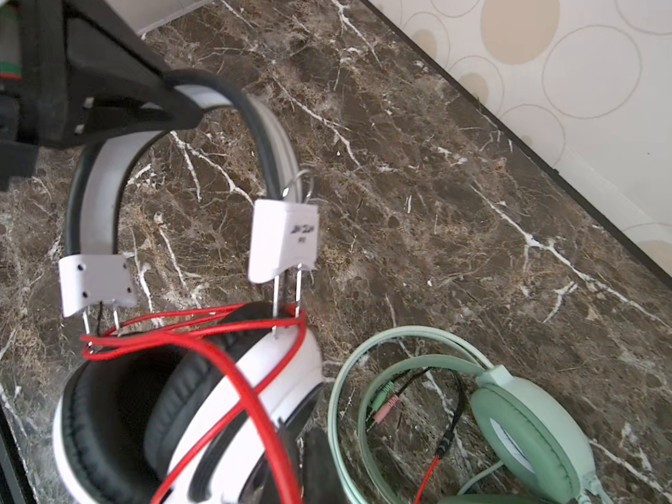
Need depth of the point at 647,151 from the camera. Roughly is fine. Answer: 0.45 m
Tell me the distance from the viewpoint to the point at 548,142. Roughly is fine. Answer: 0.54 m
Not the pixel distance, the real one: how far is the point at 420,49 from the point at 635,167? Roughly is fine. Answer: 0.34 m
please estimate depth for the point at 420,49
Roughly is fine. Answer: 0.60 m
What's the depth to the point at 635,167? Roughly is fine. Answer: 0.47 m
Give an estimate of the distance between the point at 548,142 and the point at 429,115. Roughly is fine. Answer: 0.17 m
Please report how much more distance separates the camera from the point at 429,115 than from the point at 192,210. Roughly is fine. Answer: 0.10 m
